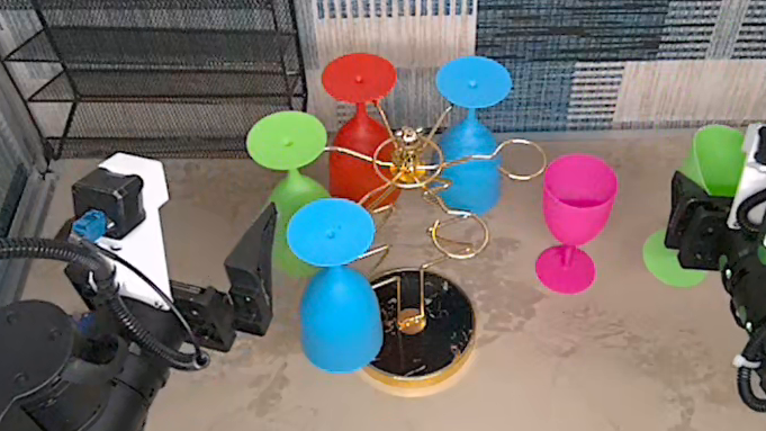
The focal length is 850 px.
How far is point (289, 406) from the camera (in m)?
0.970
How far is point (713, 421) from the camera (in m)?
0.954
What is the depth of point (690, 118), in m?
1.256
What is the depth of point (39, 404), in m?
0.421
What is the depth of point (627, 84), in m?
1.215
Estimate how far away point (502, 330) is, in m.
1.030
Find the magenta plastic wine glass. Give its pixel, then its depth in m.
(578, 192), 0.956 m
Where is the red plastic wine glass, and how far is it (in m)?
(360, 162), 0.797 m
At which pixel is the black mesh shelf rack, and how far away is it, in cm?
(82, 9), 109.0 cm
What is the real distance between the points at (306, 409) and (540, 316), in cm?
30.2
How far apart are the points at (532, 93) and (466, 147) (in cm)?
34.9
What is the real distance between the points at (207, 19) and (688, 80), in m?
0.665
